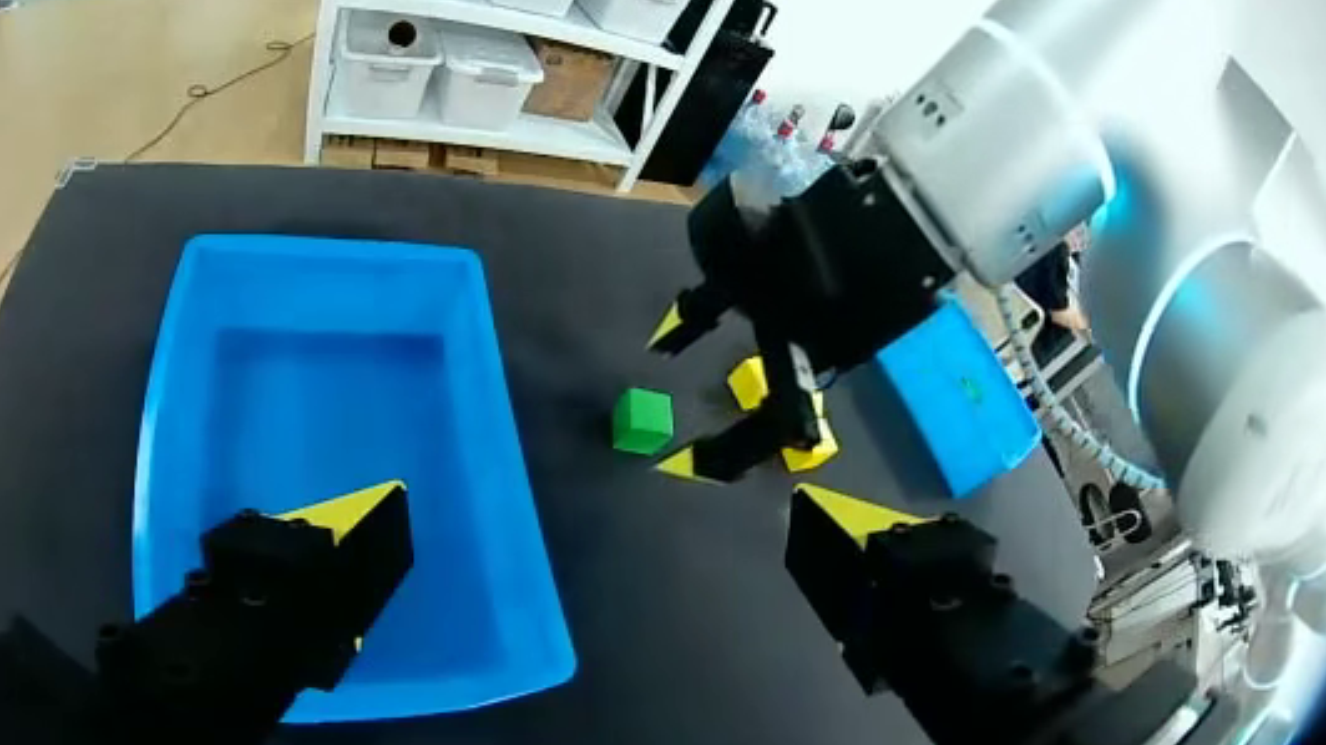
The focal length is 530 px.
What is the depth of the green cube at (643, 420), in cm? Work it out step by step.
Real size: about 4.2 cm
Edge pixels: (643, 389), (643, 454)
Apparent size = 454 - 389 = 65 px
Distance = focal length * real size / apparent size = 530 * 4.2 / 65 = 34.2 cm
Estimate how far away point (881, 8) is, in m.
1.951
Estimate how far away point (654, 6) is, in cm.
139.0
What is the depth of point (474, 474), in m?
0.259
